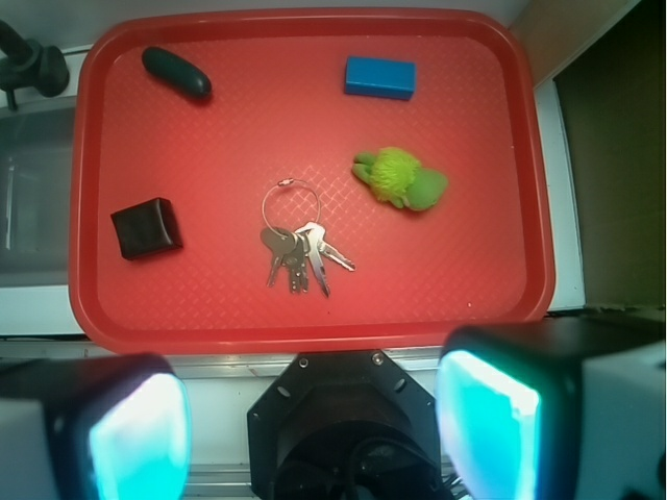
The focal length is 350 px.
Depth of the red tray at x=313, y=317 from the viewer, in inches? 11.3
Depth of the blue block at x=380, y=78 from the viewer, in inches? 11.6
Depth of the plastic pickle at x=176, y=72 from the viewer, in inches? 11.2
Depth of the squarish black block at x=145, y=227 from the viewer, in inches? 10.8
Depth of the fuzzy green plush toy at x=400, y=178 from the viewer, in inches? 10.5
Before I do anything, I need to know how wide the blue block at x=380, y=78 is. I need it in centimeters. 3.4
